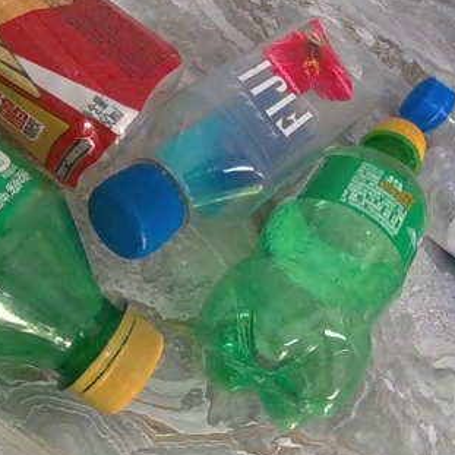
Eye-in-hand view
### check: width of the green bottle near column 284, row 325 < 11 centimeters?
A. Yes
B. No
A

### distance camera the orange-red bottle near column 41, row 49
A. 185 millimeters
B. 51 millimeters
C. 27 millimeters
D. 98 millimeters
A

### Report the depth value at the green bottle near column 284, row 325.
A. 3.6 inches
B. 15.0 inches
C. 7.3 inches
C

